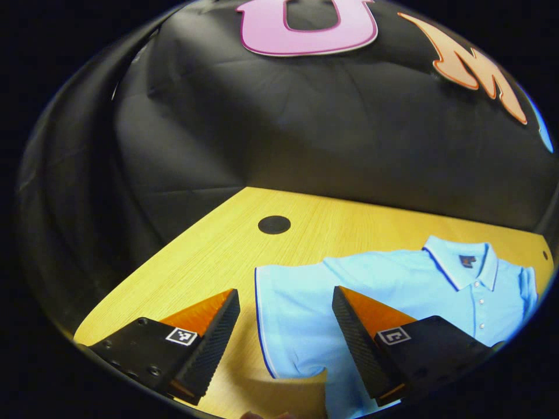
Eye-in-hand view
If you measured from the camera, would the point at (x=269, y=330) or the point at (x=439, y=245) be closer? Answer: The point at (x=269, y=330)
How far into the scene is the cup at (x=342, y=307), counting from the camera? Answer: No cup in this image
